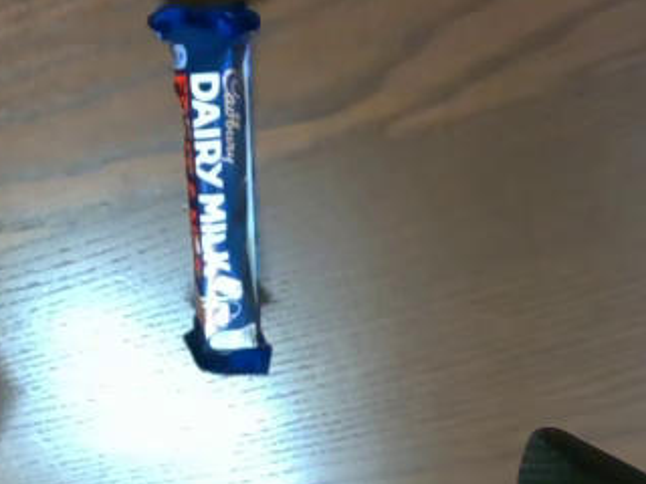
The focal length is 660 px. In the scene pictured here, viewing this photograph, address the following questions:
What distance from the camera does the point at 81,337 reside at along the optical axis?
0.903 ft

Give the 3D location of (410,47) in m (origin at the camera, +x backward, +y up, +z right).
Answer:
(-0.249, 0.071, 0.030)

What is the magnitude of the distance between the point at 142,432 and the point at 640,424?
0.736ft

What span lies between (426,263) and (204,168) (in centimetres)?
10.5

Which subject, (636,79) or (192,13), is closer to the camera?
(192,13)

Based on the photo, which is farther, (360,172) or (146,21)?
(360,172)

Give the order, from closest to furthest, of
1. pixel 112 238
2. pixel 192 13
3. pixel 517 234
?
pixel 192 13, pixel 112 238, pixel 517 234

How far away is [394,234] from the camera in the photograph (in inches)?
10.85

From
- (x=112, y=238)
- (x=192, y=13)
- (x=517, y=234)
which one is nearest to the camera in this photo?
(x=192, y=13)

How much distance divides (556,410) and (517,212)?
0.322 ft

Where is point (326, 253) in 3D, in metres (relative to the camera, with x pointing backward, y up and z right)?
(-0.275, -0.005, 0.000)

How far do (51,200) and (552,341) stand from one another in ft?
0.719

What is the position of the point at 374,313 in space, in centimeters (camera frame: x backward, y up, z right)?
(-28.8, -3.0, 2.0)

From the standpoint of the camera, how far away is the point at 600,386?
31.4 cm

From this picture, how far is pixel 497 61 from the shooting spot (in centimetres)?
25.6

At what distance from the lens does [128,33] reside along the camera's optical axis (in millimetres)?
232

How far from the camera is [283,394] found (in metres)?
0.298

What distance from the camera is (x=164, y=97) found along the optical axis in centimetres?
24.3

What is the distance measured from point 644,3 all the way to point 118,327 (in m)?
0.234

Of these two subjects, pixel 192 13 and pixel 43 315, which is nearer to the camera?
pixel 192 13

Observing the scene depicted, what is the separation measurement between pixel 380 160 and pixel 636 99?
0.094 meters

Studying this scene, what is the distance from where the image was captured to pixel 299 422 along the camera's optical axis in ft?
0.998

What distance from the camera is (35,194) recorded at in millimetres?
249
